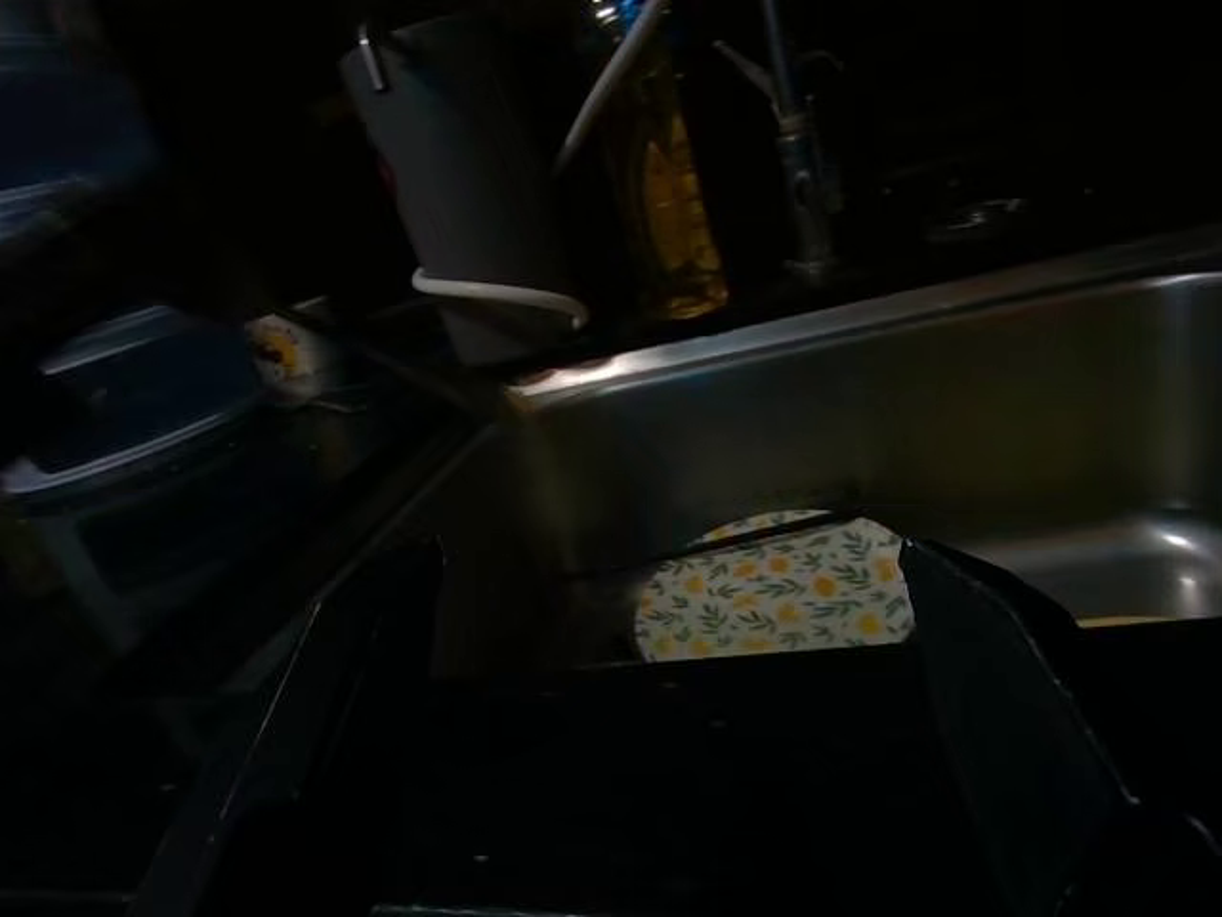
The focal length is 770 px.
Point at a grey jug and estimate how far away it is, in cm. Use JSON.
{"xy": [478, 172], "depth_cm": 55.4}
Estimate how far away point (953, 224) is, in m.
0.535
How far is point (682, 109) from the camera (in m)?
0.520
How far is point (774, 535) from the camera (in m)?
0.567
